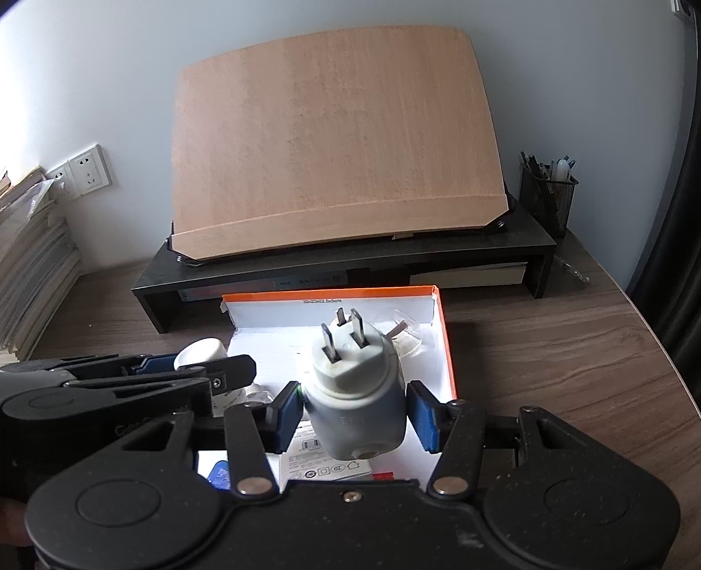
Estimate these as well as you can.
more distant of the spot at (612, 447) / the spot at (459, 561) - the spot at (612, 447)
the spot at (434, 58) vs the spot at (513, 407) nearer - the spot at (513, 407)
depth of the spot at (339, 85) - 34.6cm
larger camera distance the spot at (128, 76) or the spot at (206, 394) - the spot at (128, 76)
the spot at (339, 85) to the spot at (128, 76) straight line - 35.9cm
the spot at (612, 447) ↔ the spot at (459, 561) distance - 29.3cm
